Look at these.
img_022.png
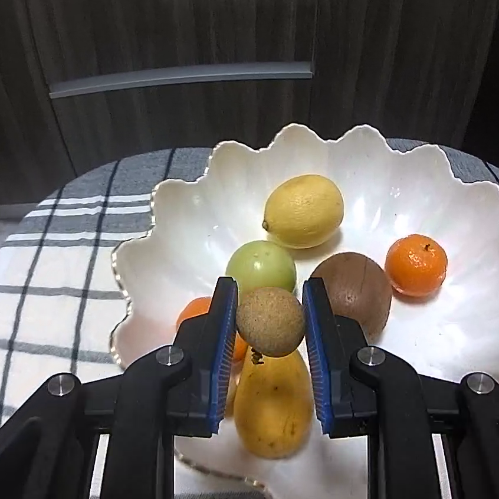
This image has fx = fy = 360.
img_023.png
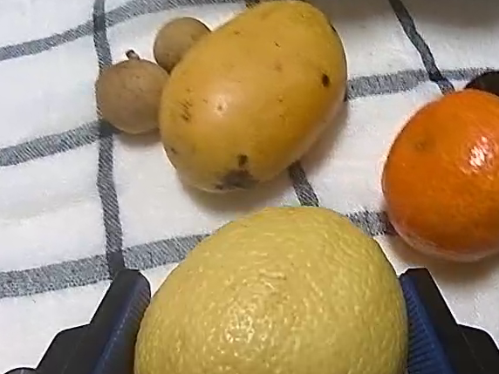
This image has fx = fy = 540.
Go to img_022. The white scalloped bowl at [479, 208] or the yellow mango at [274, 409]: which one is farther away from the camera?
The white scalloped bowl

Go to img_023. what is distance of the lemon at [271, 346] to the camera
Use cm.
8.4 centimeters

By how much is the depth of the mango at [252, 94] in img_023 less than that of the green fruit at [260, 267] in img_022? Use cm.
7.7 centimeters

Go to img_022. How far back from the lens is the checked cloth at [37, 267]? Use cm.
27.0 centimeters

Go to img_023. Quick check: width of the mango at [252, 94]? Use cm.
6.3 centimeters

